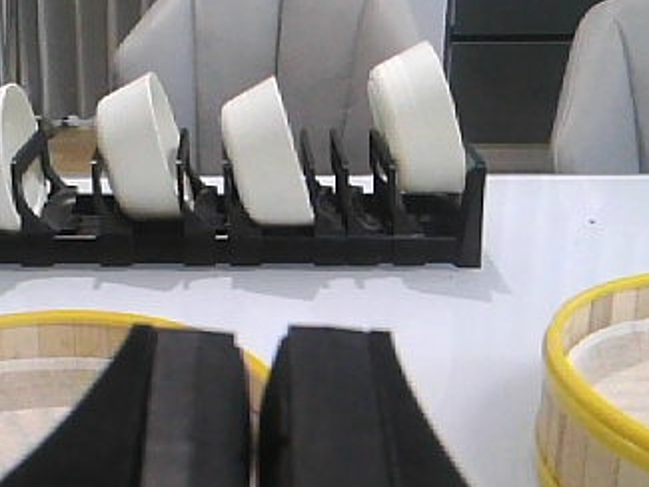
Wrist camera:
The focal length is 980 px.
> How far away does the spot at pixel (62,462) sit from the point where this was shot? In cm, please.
8.6 cm
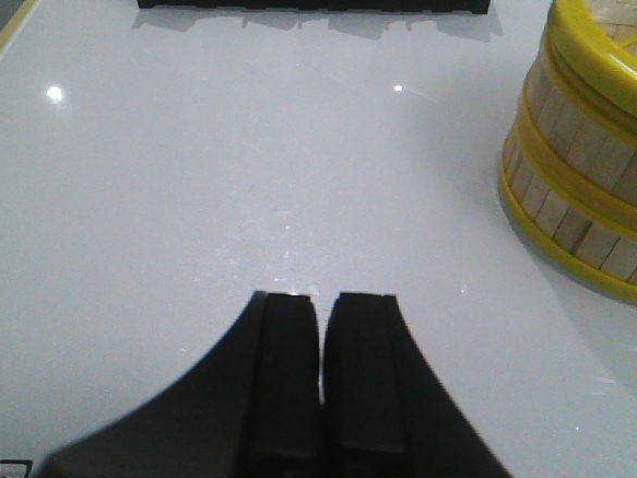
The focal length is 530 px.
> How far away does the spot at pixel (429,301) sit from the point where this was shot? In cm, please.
36.9 cm
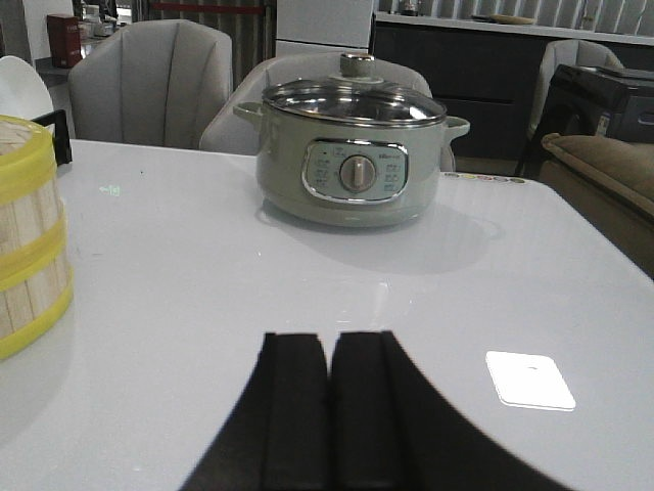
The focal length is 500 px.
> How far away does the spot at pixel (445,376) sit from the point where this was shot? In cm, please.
39.0 cm
